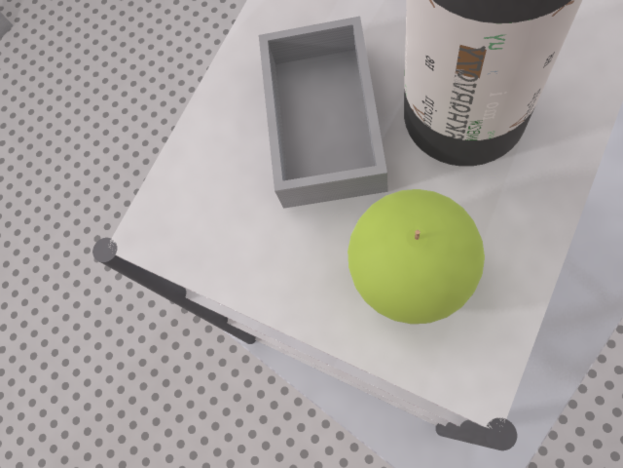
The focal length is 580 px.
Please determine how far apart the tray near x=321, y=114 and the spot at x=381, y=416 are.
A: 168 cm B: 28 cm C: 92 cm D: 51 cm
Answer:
D: 51 cm
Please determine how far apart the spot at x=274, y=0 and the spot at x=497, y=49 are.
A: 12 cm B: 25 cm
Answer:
B: 25 cm
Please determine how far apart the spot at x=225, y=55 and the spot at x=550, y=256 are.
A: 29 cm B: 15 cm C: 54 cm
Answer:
A: 29 cm
